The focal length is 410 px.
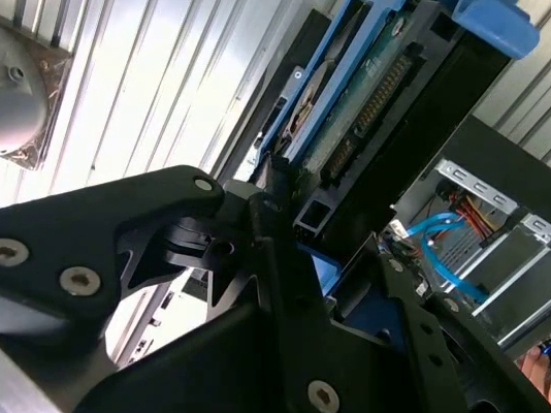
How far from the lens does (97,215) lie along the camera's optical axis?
0.269 ft

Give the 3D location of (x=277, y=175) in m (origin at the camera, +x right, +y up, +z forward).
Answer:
(0.001, 0.011, 0.142)

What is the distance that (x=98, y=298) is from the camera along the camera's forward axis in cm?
6.6

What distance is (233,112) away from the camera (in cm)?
48.0

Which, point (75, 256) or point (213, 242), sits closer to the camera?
point (75, 256)

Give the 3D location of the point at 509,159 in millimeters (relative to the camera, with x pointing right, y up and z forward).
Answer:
(179, 36, 310)

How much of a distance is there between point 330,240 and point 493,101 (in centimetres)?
42.4

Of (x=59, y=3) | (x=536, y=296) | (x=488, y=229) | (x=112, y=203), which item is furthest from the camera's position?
(x=59, y=3)

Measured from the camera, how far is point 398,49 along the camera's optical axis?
0.11m

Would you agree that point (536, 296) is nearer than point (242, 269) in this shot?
No

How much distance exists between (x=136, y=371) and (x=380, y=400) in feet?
0.14

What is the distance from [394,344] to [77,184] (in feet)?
1.74

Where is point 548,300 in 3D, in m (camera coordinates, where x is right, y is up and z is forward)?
(0.264, -0.091, 0.384)

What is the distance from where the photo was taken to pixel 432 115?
11.1 cm

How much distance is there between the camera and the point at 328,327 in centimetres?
7.9

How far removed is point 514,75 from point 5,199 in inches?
25.54

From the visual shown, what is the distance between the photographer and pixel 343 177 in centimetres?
12.4

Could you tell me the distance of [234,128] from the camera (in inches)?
19.27

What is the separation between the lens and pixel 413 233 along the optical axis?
1.546 ft

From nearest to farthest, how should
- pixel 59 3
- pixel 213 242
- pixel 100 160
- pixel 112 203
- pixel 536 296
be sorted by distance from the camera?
pixel 112 203
pixel 213 242
pixel 536 296
pixel 59 3
pixel 100 160

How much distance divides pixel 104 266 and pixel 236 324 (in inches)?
1.03

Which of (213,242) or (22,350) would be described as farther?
(213,242)

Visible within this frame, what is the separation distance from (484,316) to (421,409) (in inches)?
17.45
